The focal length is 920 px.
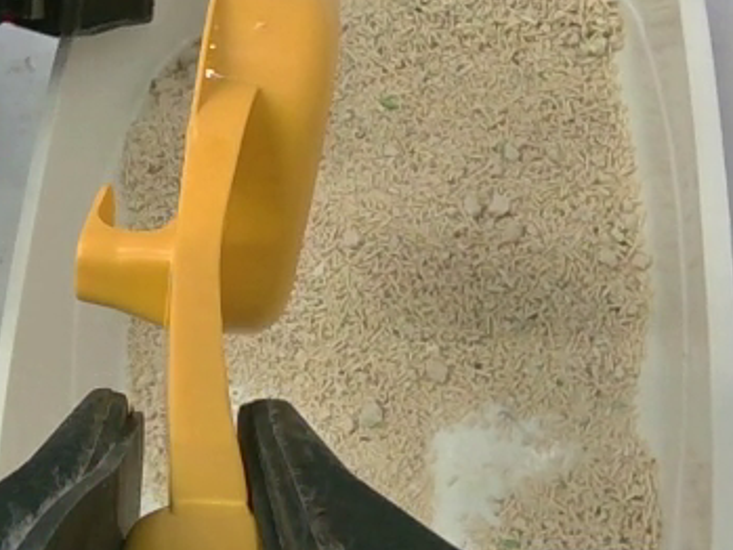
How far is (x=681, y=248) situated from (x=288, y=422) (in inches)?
12.14

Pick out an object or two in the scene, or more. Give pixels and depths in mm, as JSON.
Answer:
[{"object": "litter box", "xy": [698, 208], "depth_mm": 340}, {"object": "scoop", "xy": [278, 103], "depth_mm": 188}]

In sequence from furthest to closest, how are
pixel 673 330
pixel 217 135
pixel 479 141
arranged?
pixel 479 141 > pixel 673 330 > pixel 217 135

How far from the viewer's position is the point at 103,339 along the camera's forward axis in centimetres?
43.2

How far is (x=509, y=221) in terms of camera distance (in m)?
0.416

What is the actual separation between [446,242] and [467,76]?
0.084 meters

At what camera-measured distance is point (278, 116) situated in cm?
18.8

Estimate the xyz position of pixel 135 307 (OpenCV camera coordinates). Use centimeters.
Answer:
(-4.4, 0.6, 16.9)

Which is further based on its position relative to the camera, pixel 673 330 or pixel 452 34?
pixel 452 34

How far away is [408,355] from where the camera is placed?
407mm

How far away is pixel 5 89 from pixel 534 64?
0.308m

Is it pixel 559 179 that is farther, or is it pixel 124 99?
pixel 124 99

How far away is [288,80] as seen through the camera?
7.46 inches

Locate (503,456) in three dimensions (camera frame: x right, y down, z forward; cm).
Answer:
(5.4, 7.5, 38.9)

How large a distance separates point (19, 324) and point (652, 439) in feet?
0.858

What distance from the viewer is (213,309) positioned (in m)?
0.149

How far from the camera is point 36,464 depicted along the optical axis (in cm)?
9.9

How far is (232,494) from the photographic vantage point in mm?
106
